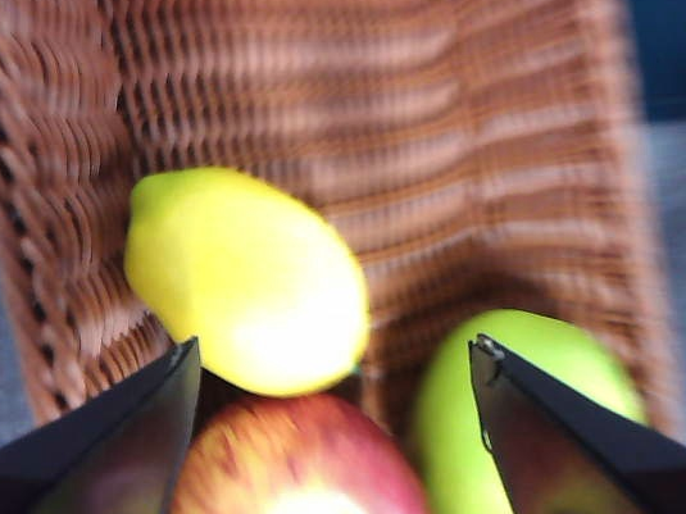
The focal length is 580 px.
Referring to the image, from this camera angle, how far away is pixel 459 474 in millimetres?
167

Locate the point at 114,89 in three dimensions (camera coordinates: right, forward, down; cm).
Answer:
(-7.5, 19.1, -5.6)

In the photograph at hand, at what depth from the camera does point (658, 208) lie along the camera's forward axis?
0.946ft

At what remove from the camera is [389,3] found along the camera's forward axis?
227mm

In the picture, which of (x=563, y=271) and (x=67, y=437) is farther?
(x=563, y=271)

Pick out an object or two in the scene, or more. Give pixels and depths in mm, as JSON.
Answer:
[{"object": "brown woven wicker basket", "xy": [343, 96], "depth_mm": 221}, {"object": "bright yellow oval lemon", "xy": [245, 282], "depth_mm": 158}]

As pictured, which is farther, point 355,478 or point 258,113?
point 258,113

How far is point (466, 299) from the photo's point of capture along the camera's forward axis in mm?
242

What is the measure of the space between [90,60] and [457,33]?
138 mm

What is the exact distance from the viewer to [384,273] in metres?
0.23

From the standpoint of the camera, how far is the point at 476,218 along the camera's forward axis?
0.24 m

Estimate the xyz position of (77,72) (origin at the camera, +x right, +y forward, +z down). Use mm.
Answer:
(-76, 166, -53)

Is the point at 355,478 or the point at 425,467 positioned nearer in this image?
the point at 355,478

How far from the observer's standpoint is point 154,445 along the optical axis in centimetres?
8.4

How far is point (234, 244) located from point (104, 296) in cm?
3.7

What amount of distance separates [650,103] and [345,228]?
0.17 meters

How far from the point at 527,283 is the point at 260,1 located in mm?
148

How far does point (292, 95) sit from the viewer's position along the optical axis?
0.702 ft
